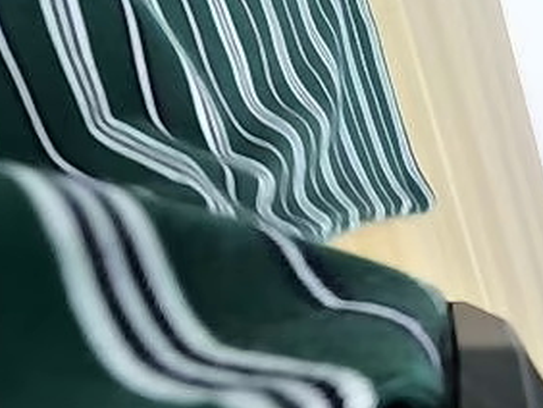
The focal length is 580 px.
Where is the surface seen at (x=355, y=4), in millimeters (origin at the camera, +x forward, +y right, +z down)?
(352, 50, -114)

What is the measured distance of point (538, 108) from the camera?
65.9 centimetres

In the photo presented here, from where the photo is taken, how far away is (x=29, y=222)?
85mm

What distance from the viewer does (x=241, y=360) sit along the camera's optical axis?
75mm

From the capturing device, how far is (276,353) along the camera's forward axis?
0.073 meters

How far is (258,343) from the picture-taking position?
0.076 meters

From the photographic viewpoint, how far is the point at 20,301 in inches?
3.18

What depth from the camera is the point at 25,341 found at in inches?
3.09

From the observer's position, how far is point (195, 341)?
7.9 centimetres

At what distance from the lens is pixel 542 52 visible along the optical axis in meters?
0.646
